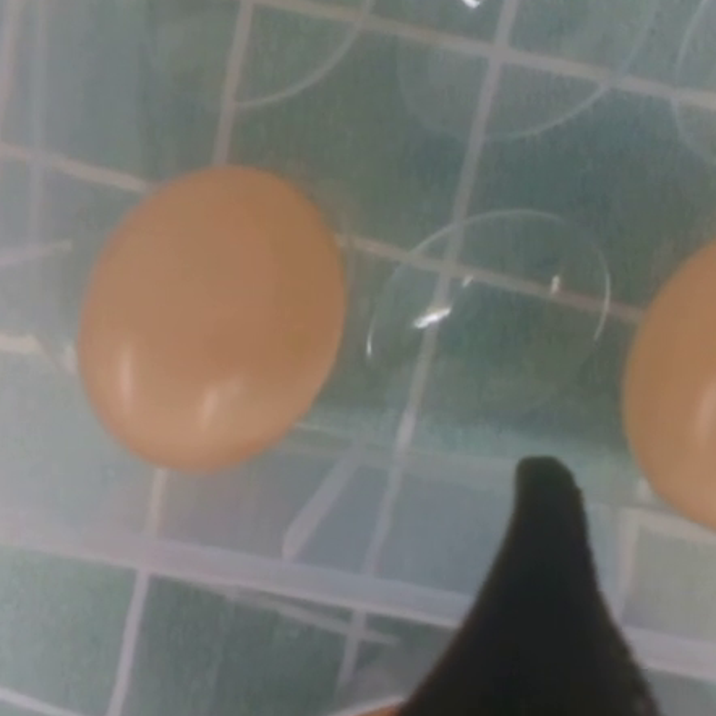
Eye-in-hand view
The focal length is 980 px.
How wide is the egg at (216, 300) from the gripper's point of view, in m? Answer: 0.043 m.
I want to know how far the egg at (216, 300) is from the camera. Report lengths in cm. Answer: 16.0 cm.
